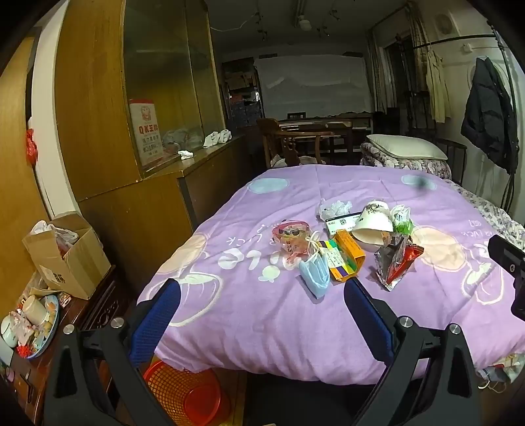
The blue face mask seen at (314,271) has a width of 4.2 cm.
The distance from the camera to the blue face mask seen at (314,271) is 30.7 cm.
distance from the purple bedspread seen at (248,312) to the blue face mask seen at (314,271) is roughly 12.2 cm
